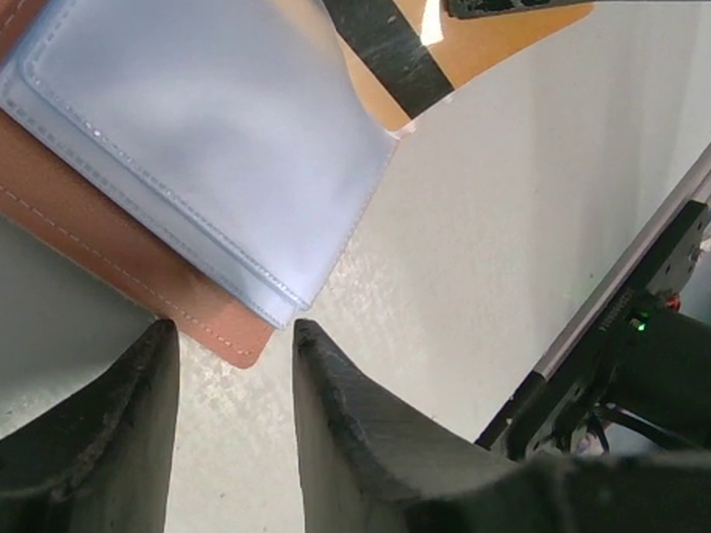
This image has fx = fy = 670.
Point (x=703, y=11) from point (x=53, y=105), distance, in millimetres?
325 millimetres

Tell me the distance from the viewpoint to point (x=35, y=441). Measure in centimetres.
7.6 centimetres

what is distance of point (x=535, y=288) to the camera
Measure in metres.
0.313 metres

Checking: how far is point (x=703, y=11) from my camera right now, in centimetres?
33.3 centimetres

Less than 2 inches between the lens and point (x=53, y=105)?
nope

